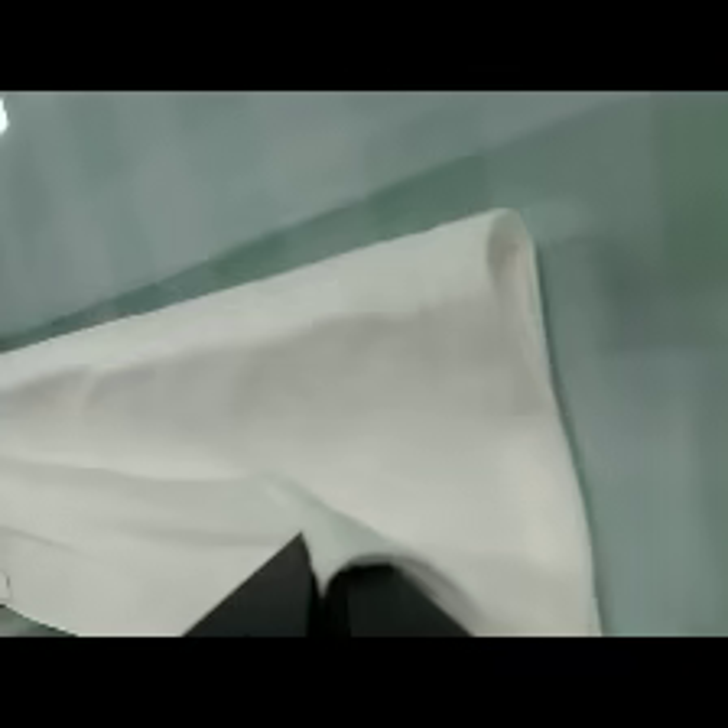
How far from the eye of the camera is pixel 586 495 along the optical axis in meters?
0.191

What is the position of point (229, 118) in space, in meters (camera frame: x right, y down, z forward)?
(-0.028, -0.093, 0.241)

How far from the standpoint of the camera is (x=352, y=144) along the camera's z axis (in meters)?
0.208

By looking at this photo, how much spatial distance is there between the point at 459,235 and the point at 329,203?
49mm

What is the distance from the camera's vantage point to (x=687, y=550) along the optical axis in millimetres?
174

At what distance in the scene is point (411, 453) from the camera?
8.71 inches

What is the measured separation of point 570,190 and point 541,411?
2.14 inches

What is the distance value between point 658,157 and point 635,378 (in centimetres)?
4.8

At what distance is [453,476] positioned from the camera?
0.698 feet

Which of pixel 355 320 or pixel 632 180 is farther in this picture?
pixel 355 320

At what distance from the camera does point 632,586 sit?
187 mm

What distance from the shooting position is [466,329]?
0.195m

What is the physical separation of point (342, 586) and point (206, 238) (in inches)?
6.11

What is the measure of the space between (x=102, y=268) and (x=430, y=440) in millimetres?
186

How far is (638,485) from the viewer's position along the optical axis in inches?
6.99

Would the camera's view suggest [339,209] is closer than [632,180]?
No

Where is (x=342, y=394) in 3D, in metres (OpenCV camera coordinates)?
(0.008, -0.003, 0.232)

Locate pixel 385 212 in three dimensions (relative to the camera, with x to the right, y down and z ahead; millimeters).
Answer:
(19, -53, 208)

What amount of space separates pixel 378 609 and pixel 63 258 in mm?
273

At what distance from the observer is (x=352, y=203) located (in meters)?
0.215

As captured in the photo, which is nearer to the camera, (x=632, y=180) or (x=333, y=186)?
(x=632, y=180)
